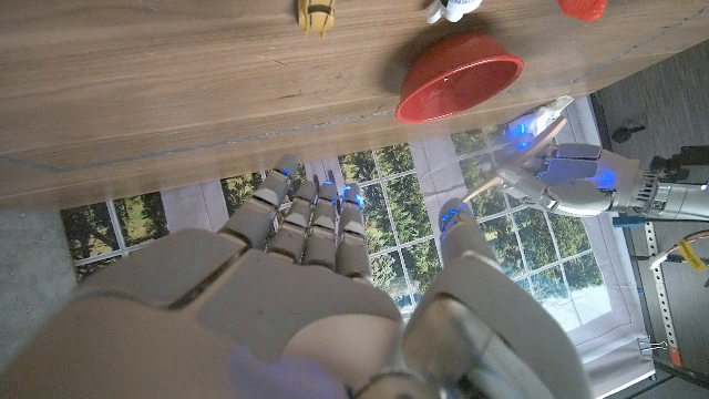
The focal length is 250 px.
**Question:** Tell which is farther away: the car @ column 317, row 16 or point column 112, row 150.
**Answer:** Point column 112, row 150

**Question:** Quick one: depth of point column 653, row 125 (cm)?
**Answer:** 138.3 cm

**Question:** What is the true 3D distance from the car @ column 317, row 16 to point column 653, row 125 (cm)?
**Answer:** 206.3 cm

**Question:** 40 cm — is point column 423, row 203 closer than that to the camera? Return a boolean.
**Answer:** False

